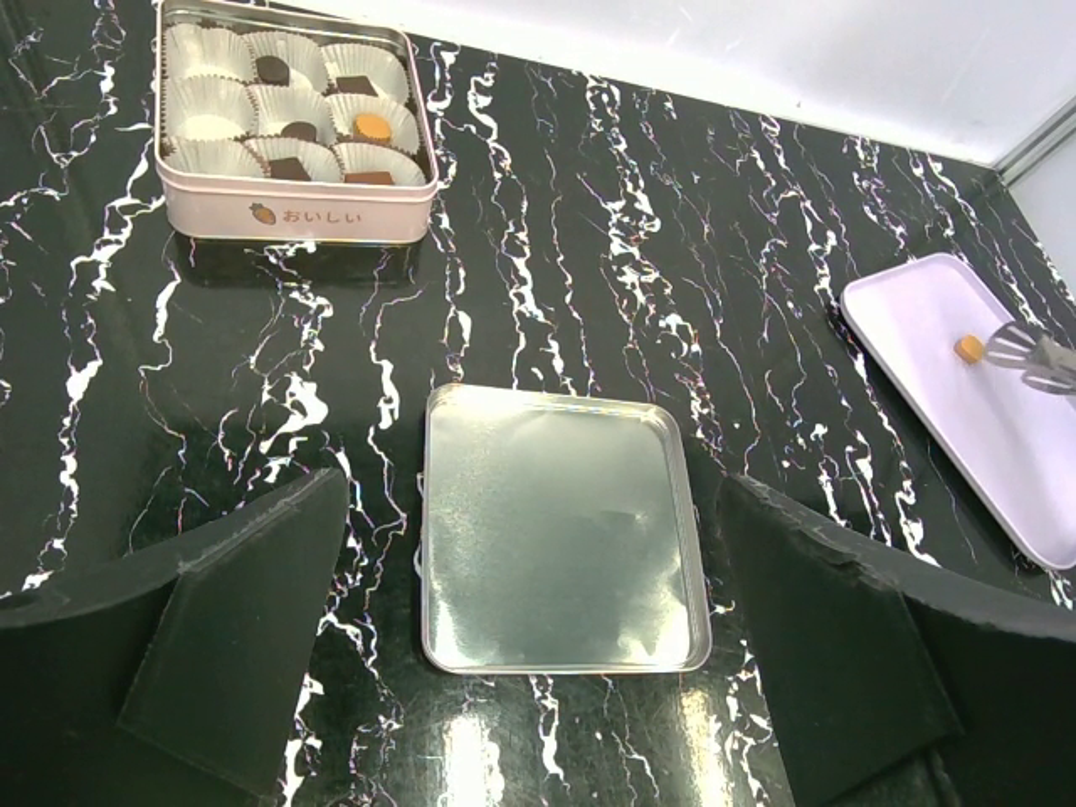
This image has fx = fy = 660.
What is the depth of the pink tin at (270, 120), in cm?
45.5
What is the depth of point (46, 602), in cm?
7.2
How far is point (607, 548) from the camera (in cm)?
43.3
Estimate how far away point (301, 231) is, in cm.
46.5
